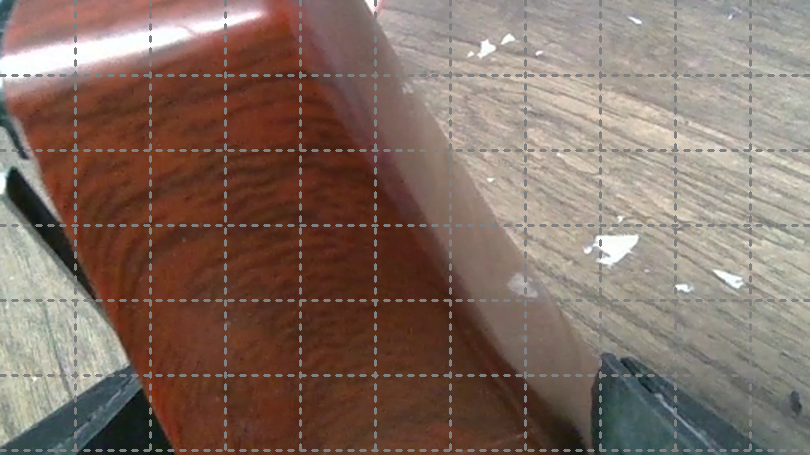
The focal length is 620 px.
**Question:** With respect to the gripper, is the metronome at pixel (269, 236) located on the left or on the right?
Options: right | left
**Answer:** left

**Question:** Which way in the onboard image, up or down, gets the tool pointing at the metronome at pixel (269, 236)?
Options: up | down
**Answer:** up

